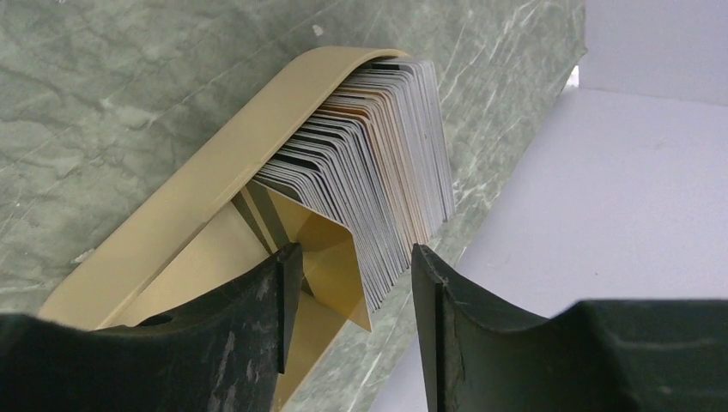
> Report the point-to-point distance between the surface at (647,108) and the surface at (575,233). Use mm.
173 millimetres
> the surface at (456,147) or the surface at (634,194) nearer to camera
The surface at (456,147)
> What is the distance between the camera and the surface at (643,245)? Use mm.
352 millimetres
